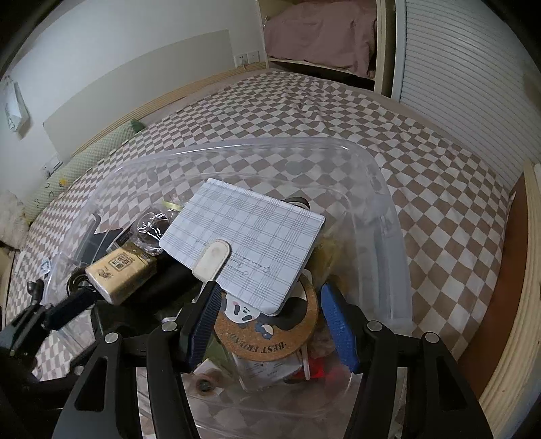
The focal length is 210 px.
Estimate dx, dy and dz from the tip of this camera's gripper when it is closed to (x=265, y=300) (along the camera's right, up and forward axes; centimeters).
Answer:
(-0.6, -1.7, 3.0)

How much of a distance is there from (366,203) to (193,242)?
0.546 feet

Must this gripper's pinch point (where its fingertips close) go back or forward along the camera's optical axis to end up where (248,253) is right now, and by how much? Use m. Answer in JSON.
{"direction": "forward", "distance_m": 0.053}

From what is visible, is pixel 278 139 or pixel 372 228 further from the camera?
pixel 278 139

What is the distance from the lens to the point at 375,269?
142 millimetres

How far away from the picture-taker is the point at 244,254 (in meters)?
0.18

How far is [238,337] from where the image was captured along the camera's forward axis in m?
0.16

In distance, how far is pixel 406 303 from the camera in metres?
0.10

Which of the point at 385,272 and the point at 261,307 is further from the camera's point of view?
the point at 261,307

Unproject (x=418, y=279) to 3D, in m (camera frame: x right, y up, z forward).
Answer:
(0.232, -0.075, 0.266)

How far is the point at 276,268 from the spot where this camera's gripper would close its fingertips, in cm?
4.3

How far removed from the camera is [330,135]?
534mm

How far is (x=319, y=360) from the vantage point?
19.7cm

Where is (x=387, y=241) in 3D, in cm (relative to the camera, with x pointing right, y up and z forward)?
(8.1, -0.6, 13.2)

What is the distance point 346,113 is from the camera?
604 millimetres

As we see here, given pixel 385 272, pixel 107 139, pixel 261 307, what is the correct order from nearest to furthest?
pixel 385 272 < pixel 261 307 < pixel 107 139

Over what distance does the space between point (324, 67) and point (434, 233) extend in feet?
3.00

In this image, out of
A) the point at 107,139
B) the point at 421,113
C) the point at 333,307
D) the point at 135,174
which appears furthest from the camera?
the point at 107,139

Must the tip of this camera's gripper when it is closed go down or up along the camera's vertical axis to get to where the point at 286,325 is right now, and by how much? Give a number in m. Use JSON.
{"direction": "down", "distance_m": 0.041}

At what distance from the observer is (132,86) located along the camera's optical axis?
70.1cm

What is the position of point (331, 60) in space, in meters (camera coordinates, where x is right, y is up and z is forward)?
(0.272, 0.790, 0.690)

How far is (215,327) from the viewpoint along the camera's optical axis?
6.74 inches

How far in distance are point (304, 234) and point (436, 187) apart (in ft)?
1.34

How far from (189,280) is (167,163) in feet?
0.52

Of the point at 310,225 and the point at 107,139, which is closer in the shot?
the point at 310,225

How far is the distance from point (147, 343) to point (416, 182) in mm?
520

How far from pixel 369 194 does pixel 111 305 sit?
0.897ft
